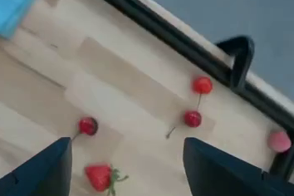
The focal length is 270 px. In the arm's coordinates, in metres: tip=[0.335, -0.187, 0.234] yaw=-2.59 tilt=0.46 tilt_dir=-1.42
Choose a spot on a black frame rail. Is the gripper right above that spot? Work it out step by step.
Black frame rail: at (160, 24)
Going straight down, the gripper lands at: (81, 130)
Error right in the image ≈ 0.114 m
Error up in the image ≈ 0.155 m
Image right, in the arm's axes = (cos(yaw), sin(yaw)) = (cos(-2.59), sin(-2.59)) = (-0.852, -0.524)
Image up, in the arm's axes = (-sin(yaw), cos(yaw)) = (0.524, -0.852)
Move = error right × image right + error up × image up = 0.114 × (-0.852, -0.524) + 0.155 × (0.524, -0.852) = (-0.016, -0.192) m
Goal = tip + move = (0.335, -0.187) + (-0.016, -0.192) = (0.319, -0.379) m
Distance to move = √((-0.016)² + (-0.192)²) = 0.193 m
Lined up (within 0.02 m)? 0.193 ≥ 0.02, so no
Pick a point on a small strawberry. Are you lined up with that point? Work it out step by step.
Small strawberry: at (100, 176)
Going straight down, the gripper lands at: (81, 130)
Error right in the image ≈ 0.026 m
Error up in the image ≈ -0.061 m
Image right, in the arm's axes = (cos(yaw), sin(yaw)) = (cos(-2.59), sin(-2.59)) = (-0.852, -0.524)
Image up, in the arm's axes = (-sin(yaw), cos(yaw)) = (0.524, -0.852)
Move = error right × image right + error up × image up = 0.026 × (-0.852, -0.524) + (-0.061) × (0.524, -0.852) = (-0.054, 0.038) m
Goal = tip + move = (0.335, -0.187) + (-0.054, 0.038) = (0.281, -0.149) m
Distance to move = √((-0.054)² + 0.038²) = 0.066 m
Lined up (within 0.02 m)? 0.066 ≥ 0.02, so no
